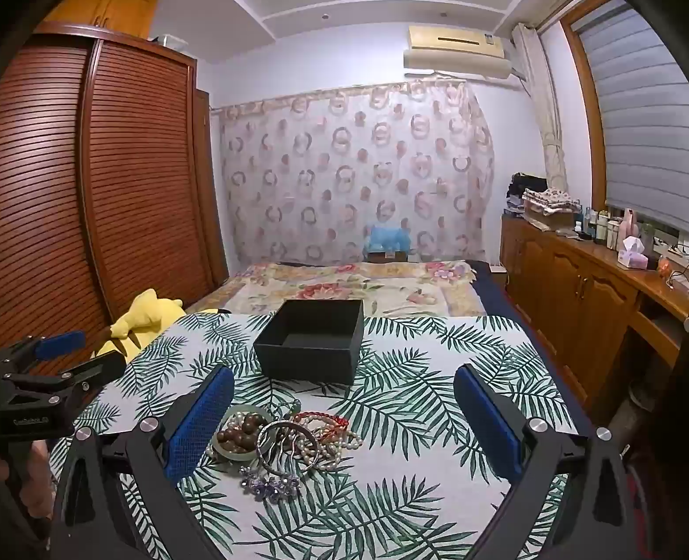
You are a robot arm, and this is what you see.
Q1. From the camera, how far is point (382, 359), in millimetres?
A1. Its depth is about 366 mm.

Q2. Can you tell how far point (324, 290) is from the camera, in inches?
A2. It's roughly 52.8 in from the lens.

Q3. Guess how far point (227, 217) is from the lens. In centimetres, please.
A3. The depth is 232.6 cm.

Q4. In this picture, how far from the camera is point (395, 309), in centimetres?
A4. Roughly 109.1 cm.

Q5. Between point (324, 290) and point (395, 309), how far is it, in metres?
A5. It's about 0.404 m.

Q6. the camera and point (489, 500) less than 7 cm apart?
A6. No

